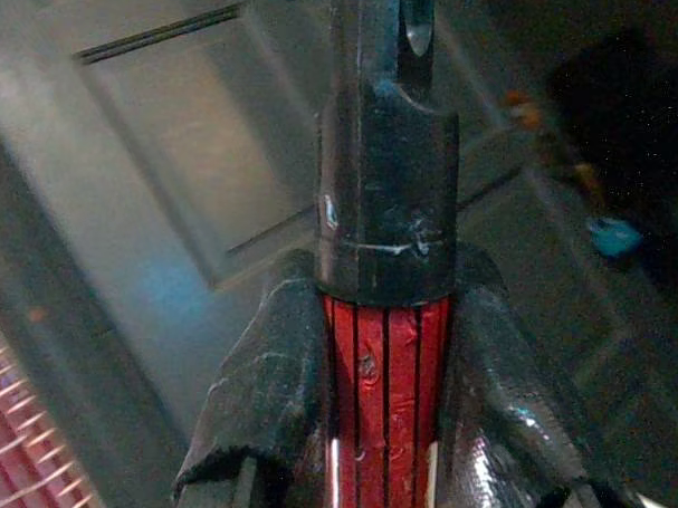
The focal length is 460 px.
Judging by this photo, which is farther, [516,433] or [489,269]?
[489,269]

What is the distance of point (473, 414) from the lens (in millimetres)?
62

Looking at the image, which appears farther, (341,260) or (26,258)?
(26,258)

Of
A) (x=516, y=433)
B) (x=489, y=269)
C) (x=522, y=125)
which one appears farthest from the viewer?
(x=522, y=125)

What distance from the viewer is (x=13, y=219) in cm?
54.0

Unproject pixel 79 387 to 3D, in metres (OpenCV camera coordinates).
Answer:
(-0.295, 0.153, 0.521)

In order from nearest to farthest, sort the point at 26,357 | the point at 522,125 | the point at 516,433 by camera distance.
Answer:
the point at 516,433
the point at 26,357
the point at 522,125

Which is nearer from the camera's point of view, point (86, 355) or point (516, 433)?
point (516, 433)

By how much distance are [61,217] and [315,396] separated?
1.976 ft

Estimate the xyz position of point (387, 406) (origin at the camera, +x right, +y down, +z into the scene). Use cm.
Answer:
(0.8, 2.5, 7.4)

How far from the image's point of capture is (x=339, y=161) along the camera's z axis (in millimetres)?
65

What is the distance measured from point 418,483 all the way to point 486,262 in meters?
0.042

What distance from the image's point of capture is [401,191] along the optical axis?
6.7 cm

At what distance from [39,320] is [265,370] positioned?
1.876 ft

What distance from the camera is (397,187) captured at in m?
0.067

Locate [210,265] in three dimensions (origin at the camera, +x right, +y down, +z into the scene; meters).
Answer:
(-0.168, 0.014, 0.596)

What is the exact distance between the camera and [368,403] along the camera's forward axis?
7.5cm

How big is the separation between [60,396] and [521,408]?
22.66 inches

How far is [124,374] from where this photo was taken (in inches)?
21.70

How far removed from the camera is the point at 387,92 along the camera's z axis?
63 millimetres

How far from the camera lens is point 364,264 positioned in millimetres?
67
